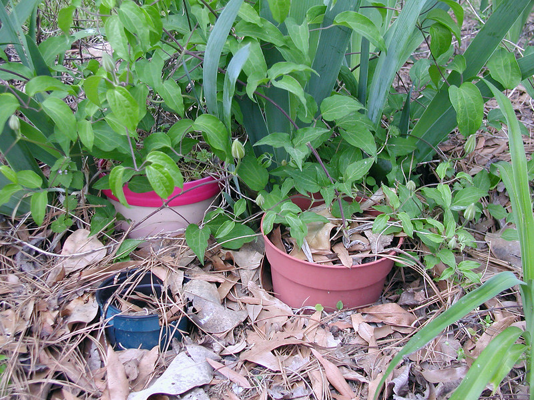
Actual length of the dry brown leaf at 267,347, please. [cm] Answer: 8.8 cm
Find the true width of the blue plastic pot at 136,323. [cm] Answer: 12.5 cm
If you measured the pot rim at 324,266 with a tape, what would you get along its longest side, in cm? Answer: 18.0 cm
